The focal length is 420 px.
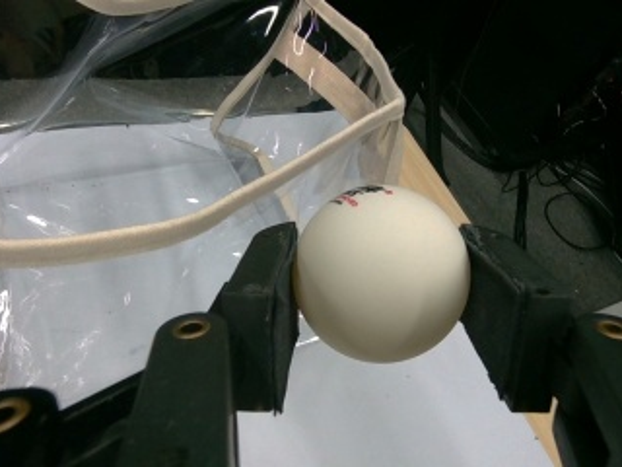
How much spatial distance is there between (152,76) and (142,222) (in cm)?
12.0

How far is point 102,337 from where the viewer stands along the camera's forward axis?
313 millimetres

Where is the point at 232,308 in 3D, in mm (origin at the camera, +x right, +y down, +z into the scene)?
(-13, 13, 72)

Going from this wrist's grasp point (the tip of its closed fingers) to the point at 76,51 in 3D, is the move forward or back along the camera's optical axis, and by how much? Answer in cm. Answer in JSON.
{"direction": "forward", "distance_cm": 15.4}

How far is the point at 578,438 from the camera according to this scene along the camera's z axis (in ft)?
0.202

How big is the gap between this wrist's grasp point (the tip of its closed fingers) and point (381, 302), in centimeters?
3.3

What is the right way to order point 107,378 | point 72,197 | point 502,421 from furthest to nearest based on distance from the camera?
point 72,197 > point 502,421 > point 107,378

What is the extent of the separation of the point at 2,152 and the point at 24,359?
0.188 meters

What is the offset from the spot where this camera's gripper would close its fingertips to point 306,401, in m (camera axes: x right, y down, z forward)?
(-0.021, 0.119, 0.204)

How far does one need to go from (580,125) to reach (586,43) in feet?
1.682

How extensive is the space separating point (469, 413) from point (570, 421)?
308 mm

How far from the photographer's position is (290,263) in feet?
0.296

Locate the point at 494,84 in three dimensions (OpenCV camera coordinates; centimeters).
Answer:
(64.5, -52.2, 143.0)

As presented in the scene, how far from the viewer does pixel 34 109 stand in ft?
0.989

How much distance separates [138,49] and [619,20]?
1.312 m

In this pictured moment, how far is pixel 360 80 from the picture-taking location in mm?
306

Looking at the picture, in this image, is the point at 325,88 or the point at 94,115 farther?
the point at 94,115

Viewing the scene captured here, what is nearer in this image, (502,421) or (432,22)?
(502,421)

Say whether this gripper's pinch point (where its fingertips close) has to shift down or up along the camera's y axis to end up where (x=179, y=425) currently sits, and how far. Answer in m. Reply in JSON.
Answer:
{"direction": "down", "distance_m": 0.016}

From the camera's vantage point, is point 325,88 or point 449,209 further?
point 449,209

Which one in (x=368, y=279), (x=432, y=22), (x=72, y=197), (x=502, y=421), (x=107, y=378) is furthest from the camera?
(x=432, y=22)

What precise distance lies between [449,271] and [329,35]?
0.971ft

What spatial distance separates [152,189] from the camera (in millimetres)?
396

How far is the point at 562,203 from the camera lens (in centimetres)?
149.9

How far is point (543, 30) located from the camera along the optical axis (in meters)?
1.214

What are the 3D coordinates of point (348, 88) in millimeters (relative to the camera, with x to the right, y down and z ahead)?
(30, -112, 326)

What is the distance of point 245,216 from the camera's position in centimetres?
40.2
